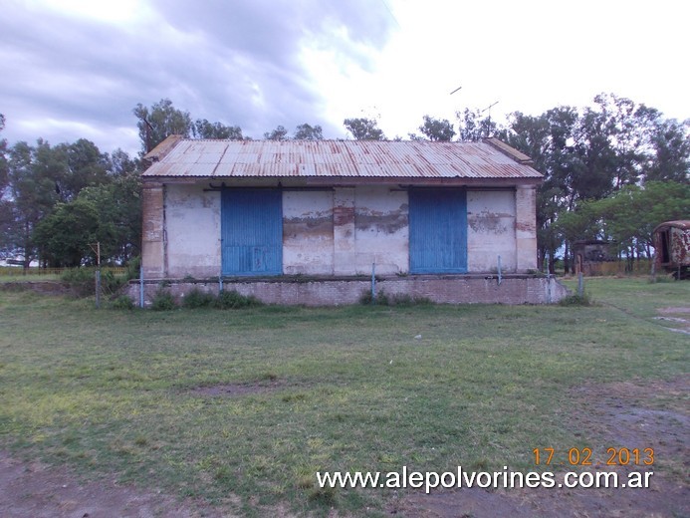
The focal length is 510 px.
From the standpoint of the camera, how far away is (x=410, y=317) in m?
12.0

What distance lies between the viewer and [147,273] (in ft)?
47.7

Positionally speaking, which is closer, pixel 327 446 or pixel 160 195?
pixel 327 446

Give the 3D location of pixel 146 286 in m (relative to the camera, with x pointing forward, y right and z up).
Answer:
(13.80, -5.36, -0.74)

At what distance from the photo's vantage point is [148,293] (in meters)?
13.8

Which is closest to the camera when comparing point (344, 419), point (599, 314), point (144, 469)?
point (144, 469)

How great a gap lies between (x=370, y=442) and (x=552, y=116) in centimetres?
4529

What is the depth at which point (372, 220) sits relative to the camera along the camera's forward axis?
15328 millimetres

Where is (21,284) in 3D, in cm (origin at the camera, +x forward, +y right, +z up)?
(1833, -1163, -91)

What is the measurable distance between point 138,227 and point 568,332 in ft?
129

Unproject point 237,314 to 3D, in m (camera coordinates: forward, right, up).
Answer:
(12.63, -2.66, -1.37)

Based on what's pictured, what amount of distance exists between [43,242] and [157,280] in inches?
1187

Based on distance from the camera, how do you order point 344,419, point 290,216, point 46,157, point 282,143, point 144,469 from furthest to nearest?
point 46,157 > point 282,143 > point 290,216 > point 344,419 > point 144,469

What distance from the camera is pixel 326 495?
10.5ft

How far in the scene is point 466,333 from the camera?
966 centimetres

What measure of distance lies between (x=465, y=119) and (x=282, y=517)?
42.3 metres

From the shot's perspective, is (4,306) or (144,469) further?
(4,306)

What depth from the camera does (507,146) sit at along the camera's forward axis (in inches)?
719

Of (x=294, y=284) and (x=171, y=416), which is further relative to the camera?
(x=294, y=284)

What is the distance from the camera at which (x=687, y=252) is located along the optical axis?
2416 centimetres

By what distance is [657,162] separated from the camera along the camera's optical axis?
43344 millimetres

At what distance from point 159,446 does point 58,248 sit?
39201 millimetres

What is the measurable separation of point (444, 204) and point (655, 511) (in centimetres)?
1293
